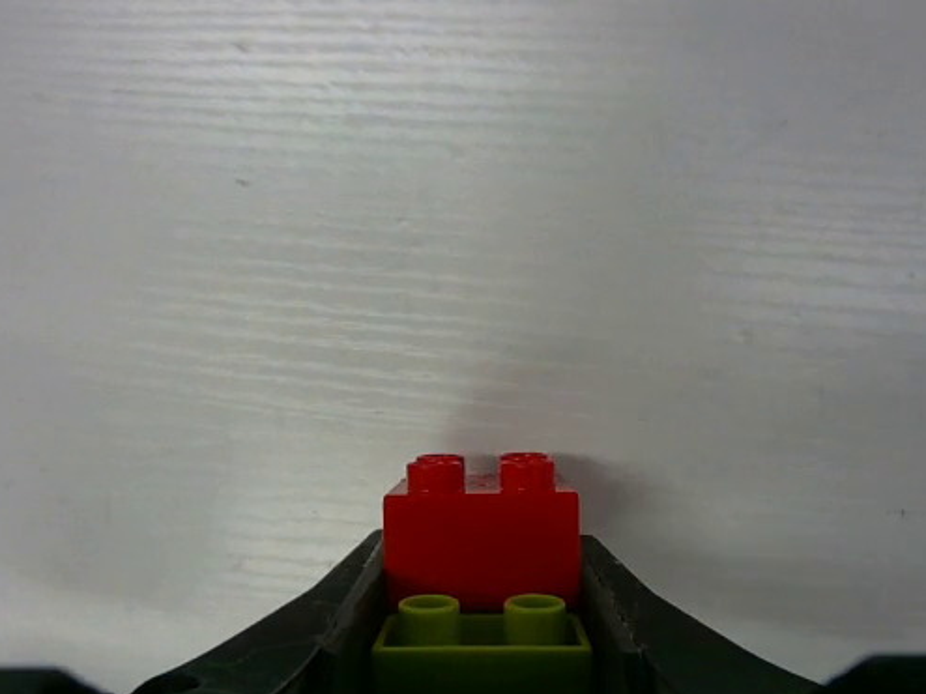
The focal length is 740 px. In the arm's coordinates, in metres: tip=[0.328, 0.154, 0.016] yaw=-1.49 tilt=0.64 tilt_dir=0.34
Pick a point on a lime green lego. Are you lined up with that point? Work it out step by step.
Lime green lego: at (477, 681)
Where the gripper would land if lowered vertically: (482, 549)
Error right in the picture ≈ 0.008 m
Error up in the picture ≈ -0.003 m
Picture right, in the arm's axes = (cos(yaw), sin(yaw)) = (cos(-1.49), sin(-1.49)) = (0.081, -0.997)
Picture up, in the arm's axes = (-sin(yaw), cos(yaw)) = (0.997, 0.081)
Move = error right * picture right + error up * picture up = 0.008 * (0.081, -0.997) + (-0.003) * (0.997, 0.081) = (-0.002, -0.008) m
Goal = tip + move = (0.328, 0.154) + (-0.002, -0.008) = (0.326, 0.146) m
Distance to move = sqrt((-0.002)^2 + (-0.008)^2) = 0.008 m
Lined up (within 0.02 m)? 0.008 < 0.02, so yes
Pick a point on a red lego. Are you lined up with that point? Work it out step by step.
Red lego: at (481, 537)
Where the gripper would land if lowered vertically: (482, 549)
Error right in the picture ≈ 0.005 m
Error up in the picture ≈ 0.012 m
Picture right, in the arm's axes = (cos(yaw), sin(yaw)) = (cos(-1.49), sin(-1.49)) = (0.081, -0.997)
Picture up, in the arm's axes = (-sin(yaw), cos(yaw)) = (0.997, 0.081)
Move = error right * picture right + error up * picture up = 0.005 * (0.081, -0.997) + 0.012 * (0.997, 0.081) = (0.012, -0.004) m
Goal = tip + move = (0.328, 0.154) + (0.012, -0.004) = (0.340, 0.150) m
Distance to move = sqrt(0.012^2 + (-0.004)^2) = 0.013 m
Lined up (within 0.02 m)? 0.013 < 0.02, so yes
